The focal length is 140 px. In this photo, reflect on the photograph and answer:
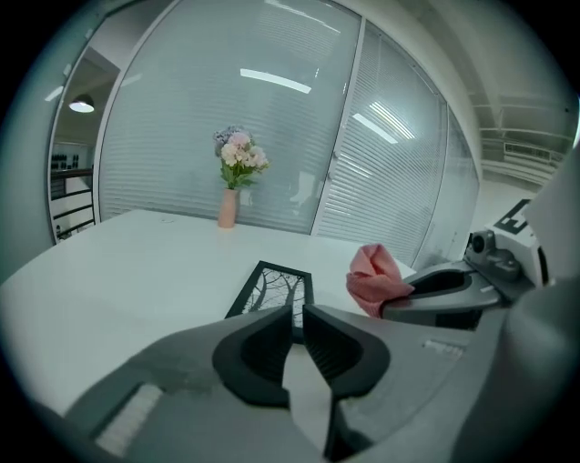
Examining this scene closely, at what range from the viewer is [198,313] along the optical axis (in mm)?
141

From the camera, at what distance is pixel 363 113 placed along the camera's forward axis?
0.479 m

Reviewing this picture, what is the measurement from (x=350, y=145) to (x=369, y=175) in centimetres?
17.2

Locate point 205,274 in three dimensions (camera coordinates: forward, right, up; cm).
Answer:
(21.2, -14.7, -7.4)

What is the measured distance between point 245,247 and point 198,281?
0.531ft

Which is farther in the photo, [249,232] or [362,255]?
[249,232]

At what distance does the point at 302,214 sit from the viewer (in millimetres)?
590

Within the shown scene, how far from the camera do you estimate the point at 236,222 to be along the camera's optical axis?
0.539m

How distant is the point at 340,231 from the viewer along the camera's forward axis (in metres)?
0.655

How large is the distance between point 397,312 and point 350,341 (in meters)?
0.071

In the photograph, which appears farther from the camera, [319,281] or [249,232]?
[249,232]

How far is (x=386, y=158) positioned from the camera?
58.0 cm

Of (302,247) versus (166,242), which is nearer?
(166,242)

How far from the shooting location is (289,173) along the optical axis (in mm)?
522

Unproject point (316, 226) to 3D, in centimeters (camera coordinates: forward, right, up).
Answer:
(60.8, 11.8, 2.1)

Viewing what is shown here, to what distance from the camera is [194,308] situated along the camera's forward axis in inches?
5.68

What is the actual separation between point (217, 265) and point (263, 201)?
1.140 feet
